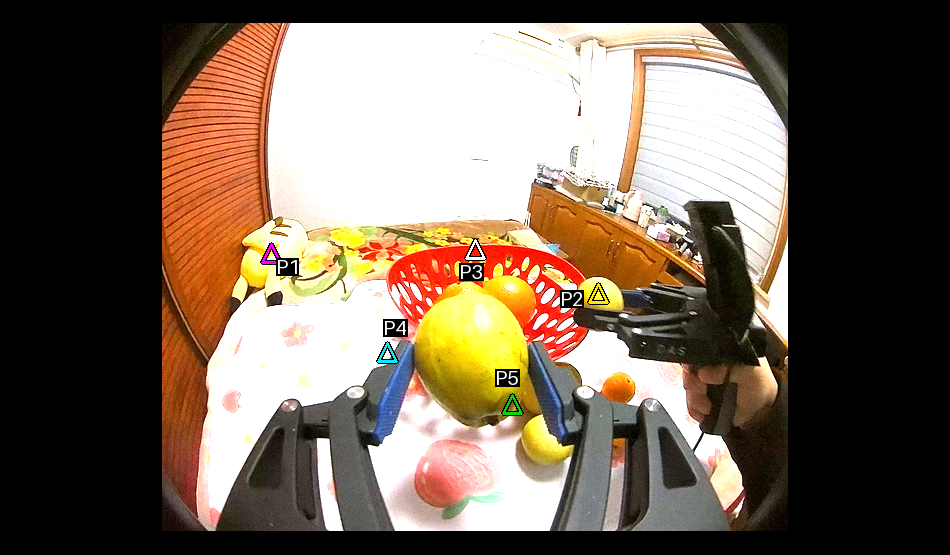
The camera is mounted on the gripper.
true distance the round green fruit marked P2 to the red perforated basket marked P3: 22.1 cm
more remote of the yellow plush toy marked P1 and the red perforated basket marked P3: the yellow plush toy
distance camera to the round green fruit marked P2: 19.5 cm
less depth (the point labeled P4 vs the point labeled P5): the point labeled P5
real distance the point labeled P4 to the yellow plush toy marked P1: 74.1 cm
